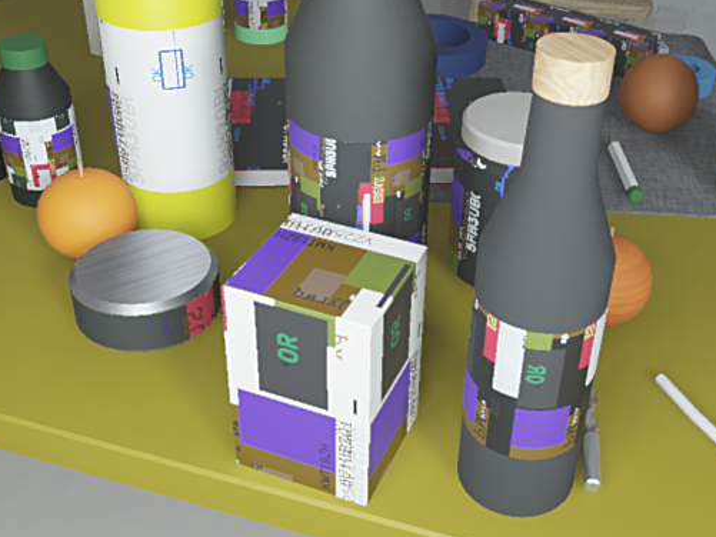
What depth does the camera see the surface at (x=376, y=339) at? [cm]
The surface at (x=376, y=339) sits about 41.8 centimeters away.
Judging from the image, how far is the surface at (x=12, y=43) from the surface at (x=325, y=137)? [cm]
That's roughly 29.1 centimeters.
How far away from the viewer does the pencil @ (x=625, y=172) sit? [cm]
It's about 72.2 centimeters away.
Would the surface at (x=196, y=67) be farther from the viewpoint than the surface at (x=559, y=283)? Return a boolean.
true
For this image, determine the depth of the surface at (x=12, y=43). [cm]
64.6 centimeters.
